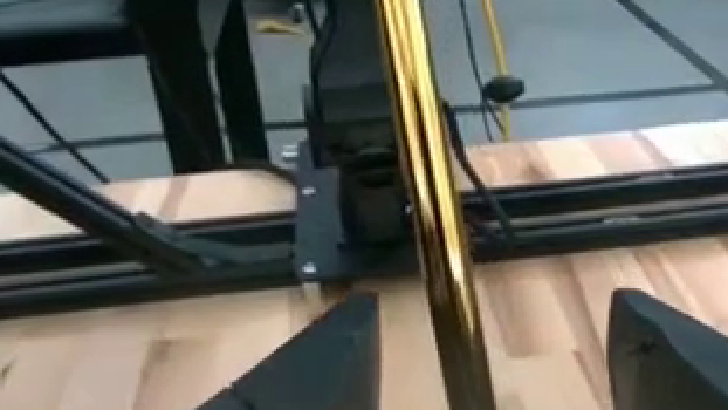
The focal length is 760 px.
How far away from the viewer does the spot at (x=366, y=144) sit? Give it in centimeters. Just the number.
50.8
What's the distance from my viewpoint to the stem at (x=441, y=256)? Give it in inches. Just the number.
3.3
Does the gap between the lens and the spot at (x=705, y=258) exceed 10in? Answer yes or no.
Yes.
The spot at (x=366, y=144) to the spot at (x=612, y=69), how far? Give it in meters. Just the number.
2.711
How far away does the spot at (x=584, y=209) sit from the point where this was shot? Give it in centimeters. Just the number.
59.2
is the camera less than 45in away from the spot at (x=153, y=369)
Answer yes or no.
Yes.
